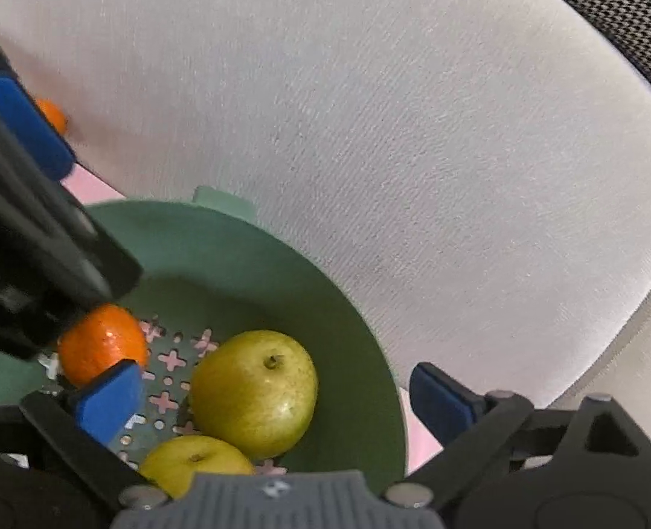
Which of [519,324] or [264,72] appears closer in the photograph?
[264,72]

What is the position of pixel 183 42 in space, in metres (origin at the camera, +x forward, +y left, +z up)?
(0.340, 0.117, 0.189)

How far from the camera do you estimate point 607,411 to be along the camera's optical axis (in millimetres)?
79

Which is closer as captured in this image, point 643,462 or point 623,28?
point 643,462

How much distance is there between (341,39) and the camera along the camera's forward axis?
313 millimetres

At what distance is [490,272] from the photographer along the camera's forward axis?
37.7cm

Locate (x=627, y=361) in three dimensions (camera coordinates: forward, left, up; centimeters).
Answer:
(37.1, -30.2, -9.5)

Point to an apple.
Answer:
(192, 467)

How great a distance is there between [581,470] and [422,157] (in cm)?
30.9

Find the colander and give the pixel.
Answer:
[362,336]

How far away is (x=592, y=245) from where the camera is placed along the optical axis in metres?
0.340

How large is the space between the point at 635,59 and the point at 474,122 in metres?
0.178

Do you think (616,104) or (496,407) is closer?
(496,407)

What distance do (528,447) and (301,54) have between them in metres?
0.322

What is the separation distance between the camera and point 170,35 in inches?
13.32

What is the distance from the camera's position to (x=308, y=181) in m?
0.376

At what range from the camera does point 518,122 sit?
0.311 meters

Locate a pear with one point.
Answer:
[255, 394]

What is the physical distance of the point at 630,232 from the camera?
325mm

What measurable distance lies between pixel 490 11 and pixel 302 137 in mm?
179
